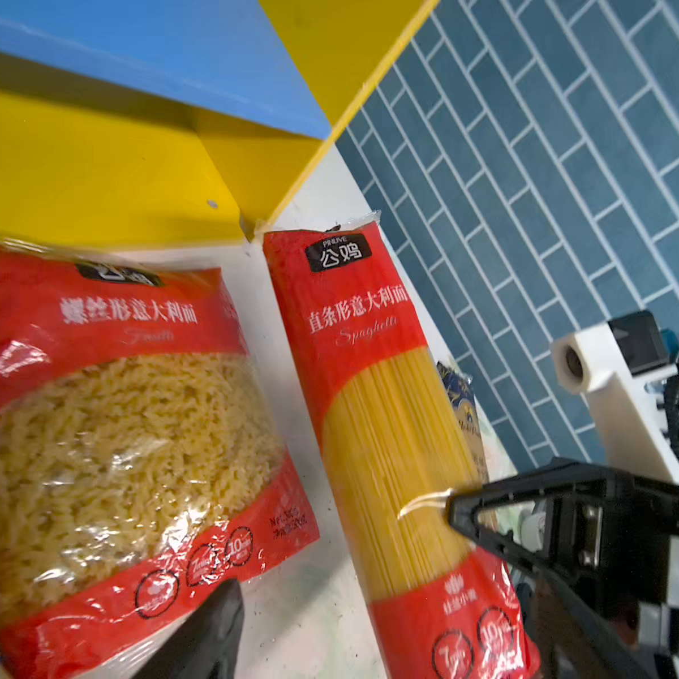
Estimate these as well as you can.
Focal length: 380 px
lateral correction for the blue board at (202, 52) ... 11 cm left.
the blue board above/below tool axis (wrist cam) ... 15 cm up.
forward distance from the jaw tips along the approach axis to the blue board ... 23 cm.
